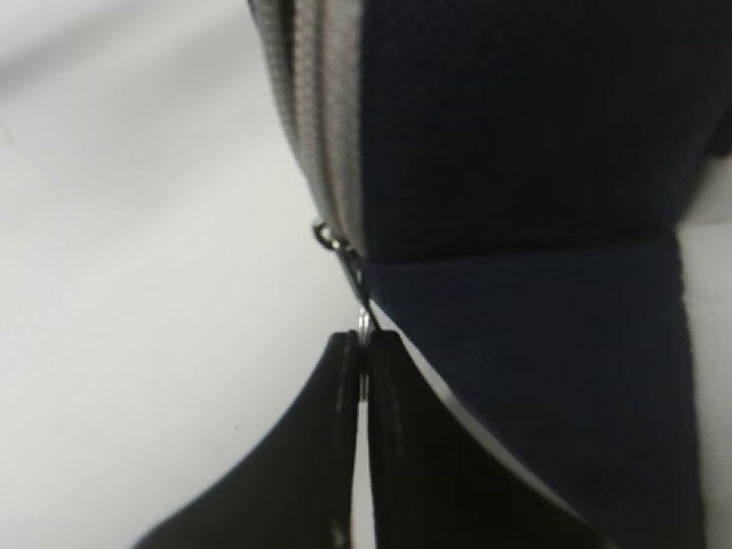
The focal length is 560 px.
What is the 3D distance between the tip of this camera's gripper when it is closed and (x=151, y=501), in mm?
111

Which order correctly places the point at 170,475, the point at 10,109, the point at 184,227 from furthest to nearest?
the point at 10,109
the point at 184,227
the point at 170,475

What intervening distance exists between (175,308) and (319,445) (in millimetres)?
178

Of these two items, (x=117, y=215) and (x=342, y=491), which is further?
(x=117, y=215)

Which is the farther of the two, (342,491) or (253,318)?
(253,318)

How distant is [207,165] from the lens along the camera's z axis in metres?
0.297

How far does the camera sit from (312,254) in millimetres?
241

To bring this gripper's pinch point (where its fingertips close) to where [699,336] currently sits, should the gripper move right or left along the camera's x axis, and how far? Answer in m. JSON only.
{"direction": "right", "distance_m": 0.104}

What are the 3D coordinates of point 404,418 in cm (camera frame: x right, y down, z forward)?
(0.5, 2.5, 8.4)

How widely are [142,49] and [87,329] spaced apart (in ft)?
0.792

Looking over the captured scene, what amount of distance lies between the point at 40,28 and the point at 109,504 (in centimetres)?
42.6

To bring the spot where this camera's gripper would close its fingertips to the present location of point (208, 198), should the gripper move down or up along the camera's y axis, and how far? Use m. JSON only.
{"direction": "up", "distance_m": 0.053}

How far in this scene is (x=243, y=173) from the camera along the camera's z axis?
28.7cm

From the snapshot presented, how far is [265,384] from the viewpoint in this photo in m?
0.205

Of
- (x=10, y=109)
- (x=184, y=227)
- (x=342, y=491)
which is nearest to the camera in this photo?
(x=342, y=491)

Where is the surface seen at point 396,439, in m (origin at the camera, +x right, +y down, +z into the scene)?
(0.004, 0.026, 0.078)

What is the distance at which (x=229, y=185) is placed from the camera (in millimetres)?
282

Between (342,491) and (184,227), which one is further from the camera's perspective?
(184,227)

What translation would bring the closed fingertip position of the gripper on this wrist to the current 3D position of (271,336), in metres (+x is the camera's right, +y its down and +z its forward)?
(-0.036, 0.007, 0.096)

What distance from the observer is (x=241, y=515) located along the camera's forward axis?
60 millimetres

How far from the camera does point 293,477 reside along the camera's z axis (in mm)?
69

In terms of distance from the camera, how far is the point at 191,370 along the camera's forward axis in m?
0.216

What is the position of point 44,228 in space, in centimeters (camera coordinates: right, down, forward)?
(-16.8, -1.3, 29.3)

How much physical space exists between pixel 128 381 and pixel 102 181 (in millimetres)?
136

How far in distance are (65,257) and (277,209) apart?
107 mm

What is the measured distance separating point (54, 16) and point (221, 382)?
41.7 centimetres

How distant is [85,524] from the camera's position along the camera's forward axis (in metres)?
0.186
